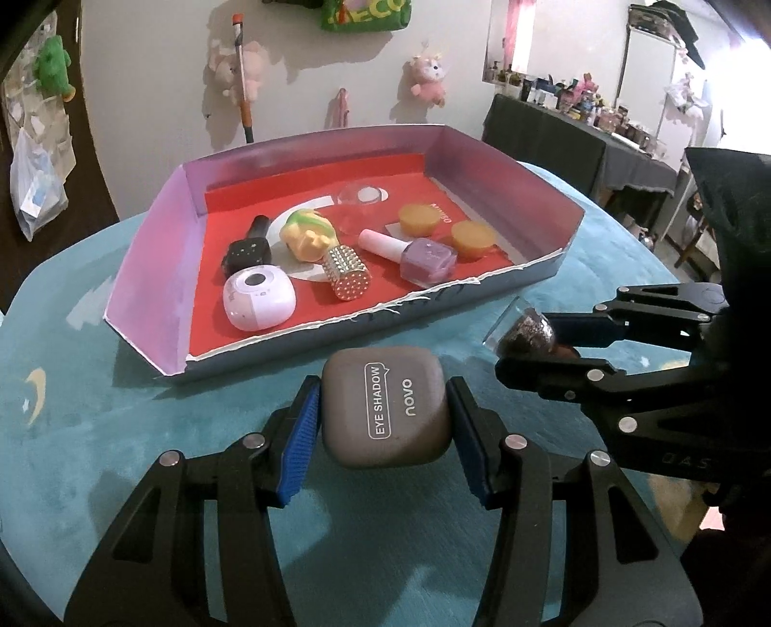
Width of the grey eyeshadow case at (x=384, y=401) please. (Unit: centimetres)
4.6 cm
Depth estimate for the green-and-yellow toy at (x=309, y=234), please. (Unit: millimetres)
200 mm
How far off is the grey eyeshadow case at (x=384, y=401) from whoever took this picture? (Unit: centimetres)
10.4 cm
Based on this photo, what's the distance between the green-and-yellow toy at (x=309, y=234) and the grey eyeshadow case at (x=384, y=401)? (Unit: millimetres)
139 mm
